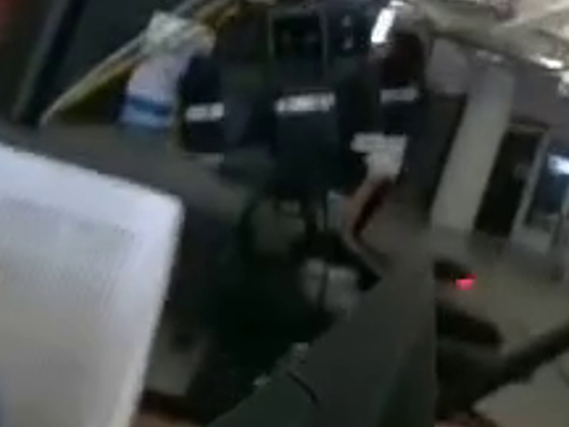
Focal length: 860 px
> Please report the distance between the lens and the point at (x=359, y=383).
Looks like 73 mm.
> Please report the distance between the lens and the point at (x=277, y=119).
Looks like 635 mm.
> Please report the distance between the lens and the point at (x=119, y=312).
Looks like 509 mm.
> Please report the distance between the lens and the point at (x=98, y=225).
Looks like 503 mm.
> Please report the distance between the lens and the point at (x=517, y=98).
Looks like 4381 mm.
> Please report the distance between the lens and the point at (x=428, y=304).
Looks like 93 mm.
